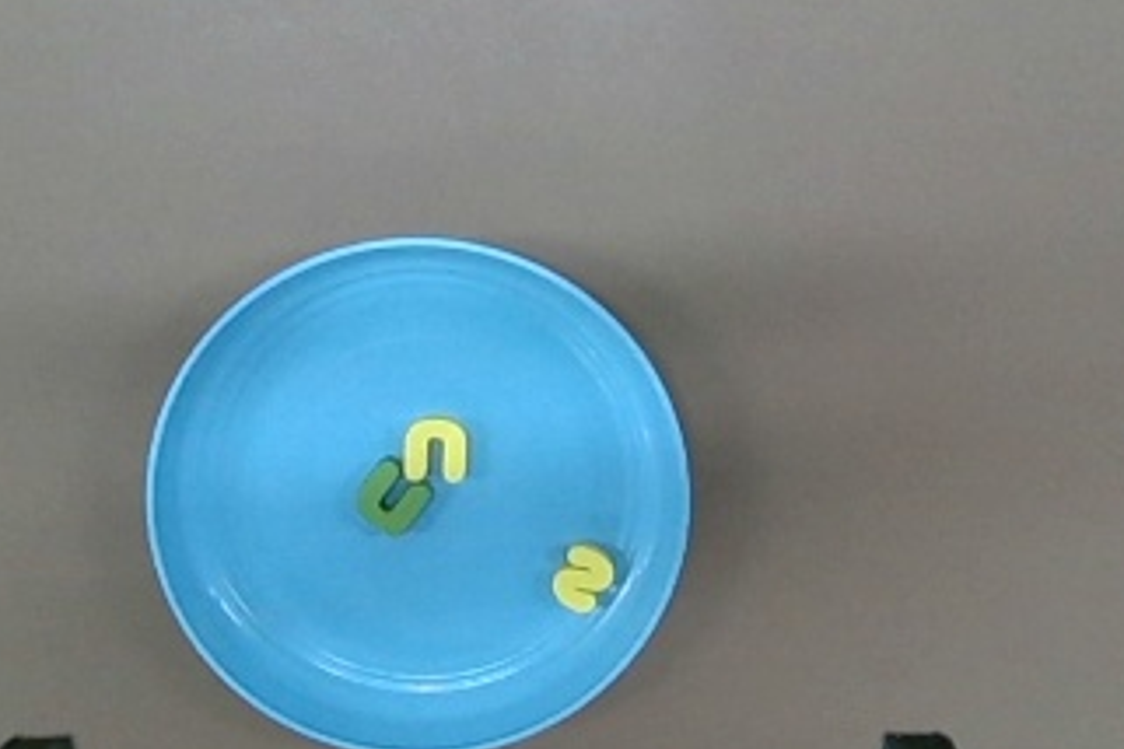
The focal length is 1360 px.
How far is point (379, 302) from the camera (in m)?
0.51
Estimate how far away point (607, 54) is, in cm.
50.1
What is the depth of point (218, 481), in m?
0.51
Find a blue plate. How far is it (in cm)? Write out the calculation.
Position in the image: (425, 638)
Edge pixels: (148, 498), (688, 498)
Span in pixels = 688 − 148 = 540 px
True span ≈ 19.9 cm
Distance = focal length × true span / span in pixels = 1360 × 19.9 / 540 = 50.1 cm
